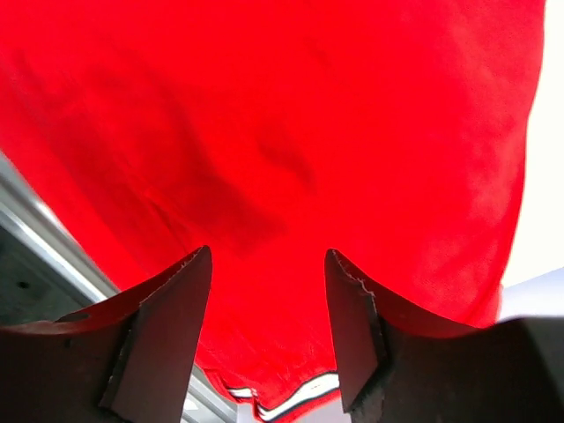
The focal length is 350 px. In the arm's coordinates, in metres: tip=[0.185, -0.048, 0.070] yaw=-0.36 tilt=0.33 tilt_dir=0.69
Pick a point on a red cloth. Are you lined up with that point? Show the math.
Red cloth: at (273, 132)
Where the gripper would land: (260, 220)
Error right in the image ≈ 0.008 m
Error up in the image ≈ 0.042 m
Image right, in the arm's axes = (cos(yaw), sin(yaw)) = (cos(-0.36), sin(-0.36)) = (0.936, -0.352)
Image up, in the arm's axes = (-sin(yaw), cos(yaw)) = (0.352, 0.936)
Move = error right · image right + error up · image up = 0.008 · (0.936, -0.352) + 0.042 · (0.352, 0.936) = (0.022, 0.036) m
Target = tip + move = (0.185, -0.048) + (0.022, 0.036) = (0.207, -0.012) m
Distance to move = √(0.022² + 0.036²) = 0.042 m
Lined up (within 0.02 m)? 0.042 ≥ 0.02, so no
